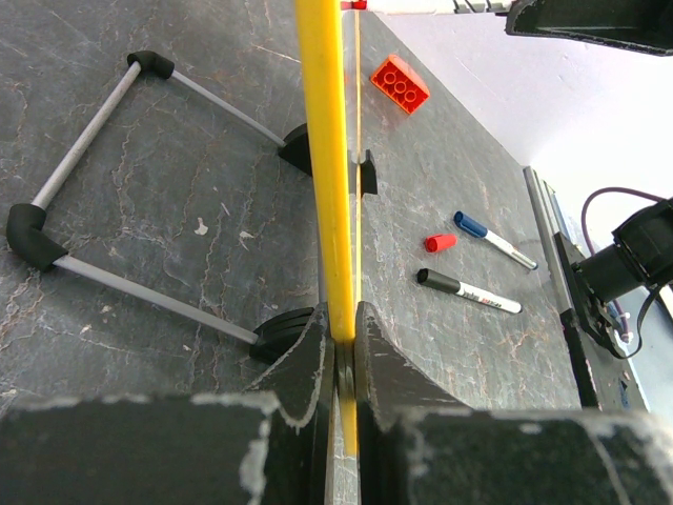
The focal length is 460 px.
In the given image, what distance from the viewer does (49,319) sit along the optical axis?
0.156 m

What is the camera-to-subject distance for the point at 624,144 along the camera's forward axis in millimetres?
770

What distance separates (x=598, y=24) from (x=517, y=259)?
1.062 feet

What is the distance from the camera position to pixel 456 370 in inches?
11.71

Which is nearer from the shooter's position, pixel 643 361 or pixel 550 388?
pixel 550 388

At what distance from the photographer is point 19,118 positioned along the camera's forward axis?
0.190m

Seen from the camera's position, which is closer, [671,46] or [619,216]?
[671,46]

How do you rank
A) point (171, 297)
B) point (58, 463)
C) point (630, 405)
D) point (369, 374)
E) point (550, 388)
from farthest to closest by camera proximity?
point (630, 405)
point (550, 388)
point (171, 297)
point (369, 374)
point (58, 463)

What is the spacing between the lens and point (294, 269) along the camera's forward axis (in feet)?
0.819

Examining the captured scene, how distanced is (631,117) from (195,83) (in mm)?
751

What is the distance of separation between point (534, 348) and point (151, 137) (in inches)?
13.73

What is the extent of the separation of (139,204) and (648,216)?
1.801 ft

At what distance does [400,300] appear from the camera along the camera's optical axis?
30.0cm

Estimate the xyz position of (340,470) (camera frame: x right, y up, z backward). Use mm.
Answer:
(1, -37, -77)

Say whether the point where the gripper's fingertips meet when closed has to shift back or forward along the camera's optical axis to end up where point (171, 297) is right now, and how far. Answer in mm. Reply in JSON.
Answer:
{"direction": "forward", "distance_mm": 42}

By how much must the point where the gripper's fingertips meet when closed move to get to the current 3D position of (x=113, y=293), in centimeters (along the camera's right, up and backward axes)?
(-8.8, 0.4, -2.6)

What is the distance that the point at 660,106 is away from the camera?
0.720 metres

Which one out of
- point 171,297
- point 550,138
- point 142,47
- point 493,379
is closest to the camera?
point 171,297

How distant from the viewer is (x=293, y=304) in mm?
234

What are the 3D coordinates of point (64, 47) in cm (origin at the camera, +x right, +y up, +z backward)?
(-13.4, 10.1, -22.8)

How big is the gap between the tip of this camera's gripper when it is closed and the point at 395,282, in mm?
163

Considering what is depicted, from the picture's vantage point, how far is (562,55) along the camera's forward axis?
0.700m

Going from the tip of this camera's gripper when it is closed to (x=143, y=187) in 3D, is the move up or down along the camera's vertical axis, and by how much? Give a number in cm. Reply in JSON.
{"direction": "up", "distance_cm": 4.9}

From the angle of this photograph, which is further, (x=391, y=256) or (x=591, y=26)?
(x=391, y=256)

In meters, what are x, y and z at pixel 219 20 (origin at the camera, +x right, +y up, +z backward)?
(-0.089, 0.176, -0.348)

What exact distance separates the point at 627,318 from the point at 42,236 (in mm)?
674

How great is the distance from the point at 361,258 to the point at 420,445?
264 millimetres
